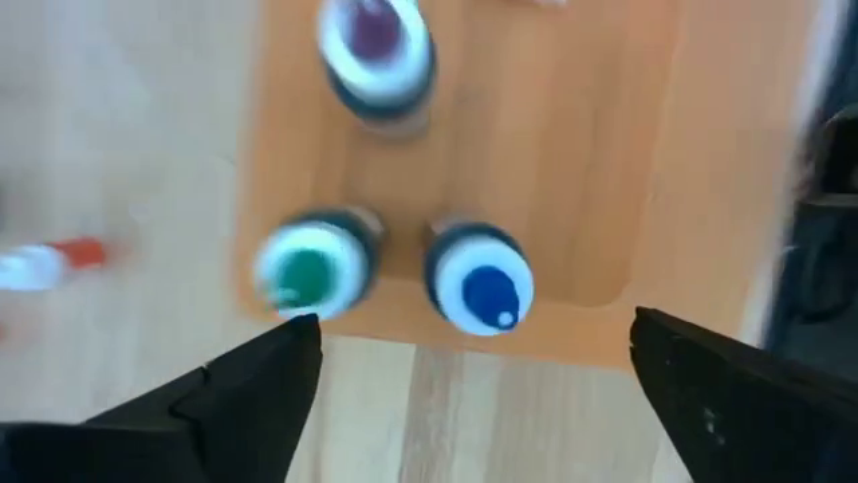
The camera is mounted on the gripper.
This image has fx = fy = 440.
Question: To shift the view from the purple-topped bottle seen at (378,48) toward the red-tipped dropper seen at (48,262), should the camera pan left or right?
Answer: left

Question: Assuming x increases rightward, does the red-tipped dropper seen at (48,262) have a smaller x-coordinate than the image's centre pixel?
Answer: yes

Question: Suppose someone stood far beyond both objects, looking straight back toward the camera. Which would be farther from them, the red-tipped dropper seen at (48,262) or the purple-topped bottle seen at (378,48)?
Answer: the purple-topped bottle

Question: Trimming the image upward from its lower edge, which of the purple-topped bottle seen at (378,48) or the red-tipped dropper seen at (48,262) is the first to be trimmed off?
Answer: the red-tipped dropper

